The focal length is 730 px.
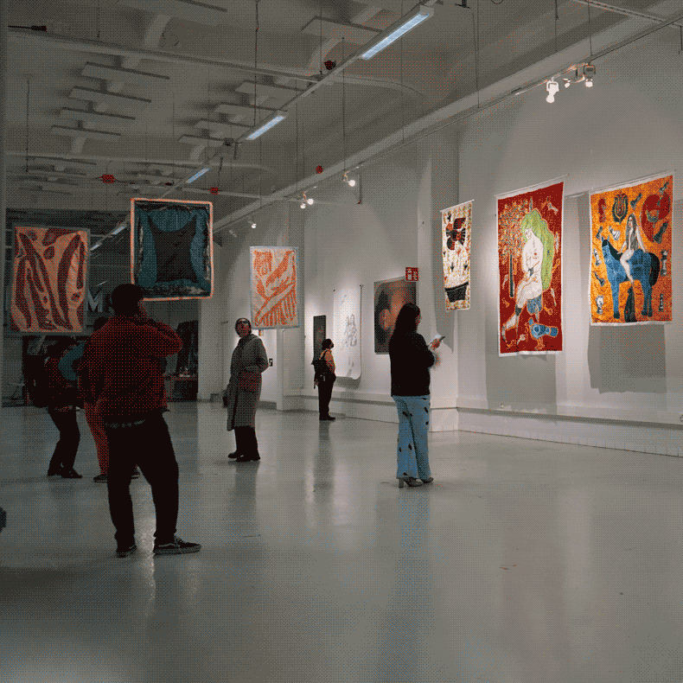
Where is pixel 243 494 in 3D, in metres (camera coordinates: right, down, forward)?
(-0.89, 1.39, 6.65)

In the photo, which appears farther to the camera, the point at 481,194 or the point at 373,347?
the point at 373,347

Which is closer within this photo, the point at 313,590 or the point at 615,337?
the point at 313,590

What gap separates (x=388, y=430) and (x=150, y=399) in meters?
8.62

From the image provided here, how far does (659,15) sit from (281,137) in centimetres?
1022

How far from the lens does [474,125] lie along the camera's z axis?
1252cm

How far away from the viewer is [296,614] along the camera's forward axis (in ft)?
11.2

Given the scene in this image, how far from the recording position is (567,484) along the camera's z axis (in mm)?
6984

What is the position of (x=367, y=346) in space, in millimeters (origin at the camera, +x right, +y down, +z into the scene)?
(566, 102, 15703)

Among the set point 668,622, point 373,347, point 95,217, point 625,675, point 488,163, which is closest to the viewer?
point 625,675

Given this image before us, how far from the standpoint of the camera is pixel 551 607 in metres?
3.49

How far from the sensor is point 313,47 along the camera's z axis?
1191 centimetres

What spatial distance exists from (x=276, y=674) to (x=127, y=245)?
26290 mm

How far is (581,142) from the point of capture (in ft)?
33.3

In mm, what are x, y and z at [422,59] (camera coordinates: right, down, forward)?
(1400, -4889, 12664)

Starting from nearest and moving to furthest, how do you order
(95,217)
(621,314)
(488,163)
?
1. (621,314)
2. (488,163)
3. (95,217)

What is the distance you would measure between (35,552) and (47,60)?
1001 cm

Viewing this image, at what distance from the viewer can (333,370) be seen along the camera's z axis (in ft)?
51.1

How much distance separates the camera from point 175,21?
11.4 metres

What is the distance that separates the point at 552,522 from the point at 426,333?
788 cm

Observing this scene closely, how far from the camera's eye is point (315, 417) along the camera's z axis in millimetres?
16469

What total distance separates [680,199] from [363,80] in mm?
5915
